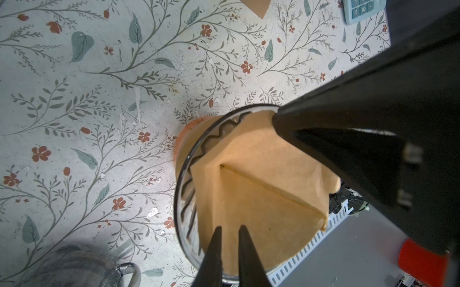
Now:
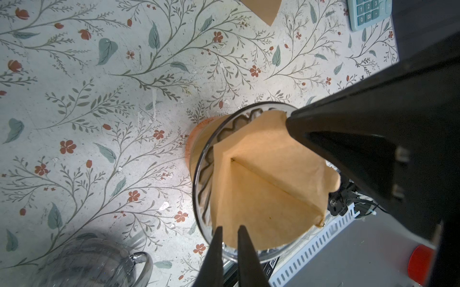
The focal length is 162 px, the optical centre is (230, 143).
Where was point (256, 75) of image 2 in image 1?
[248, 72]
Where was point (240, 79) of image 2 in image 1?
[231, 76]
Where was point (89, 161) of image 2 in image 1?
[67, 169]
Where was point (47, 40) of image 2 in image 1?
[10, 33]
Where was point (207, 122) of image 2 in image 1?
[196, 122]
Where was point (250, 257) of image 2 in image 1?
on the gripper
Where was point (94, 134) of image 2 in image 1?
[72, 138]
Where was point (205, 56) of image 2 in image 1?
[192, 52]
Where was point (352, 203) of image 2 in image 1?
[346, 200]
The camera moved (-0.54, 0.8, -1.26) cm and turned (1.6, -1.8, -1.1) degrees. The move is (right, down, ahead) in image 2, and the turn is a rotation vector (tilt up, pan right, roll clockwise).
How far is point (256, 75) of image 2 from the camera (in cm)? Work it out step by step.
Same point in image 1: (248, 72)
Lens distortion: small
Without the rotation = (248, 72) rotated by (-1.6, 1.8, 1.1) degrees = (254, 77)
Shift in x = 254 - 256 = -2 px, too small to triangulate
Estimated depth ≈ 27.3 cm
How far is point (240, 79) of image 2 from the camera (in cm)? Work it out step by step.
Same point in image 1: (231, 76)
Lens distortion: small
Without the rotation = (231, 76) rotated by (-1.6, 1.8, 1.1) degrees = (237, 81)
Shift in x = 237 - 240 = -3 px, too small to triangulate
Estimated depth ≈ 26.5 cm
